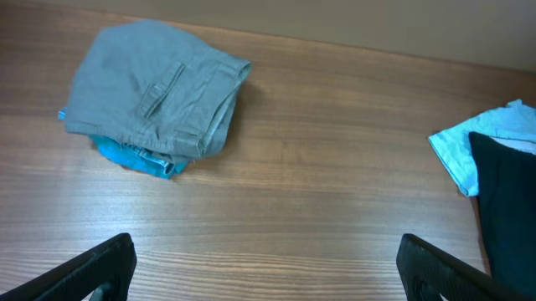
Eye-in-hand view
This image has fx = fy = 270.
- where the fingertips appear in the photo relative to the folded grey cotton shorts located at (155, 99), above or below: below
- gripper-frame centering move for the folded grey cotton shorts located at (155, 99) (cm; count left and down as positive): +19.4, +5.2
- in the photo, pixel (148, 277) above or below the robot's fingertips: below
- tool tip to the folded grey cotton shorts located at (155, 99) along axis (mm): 380
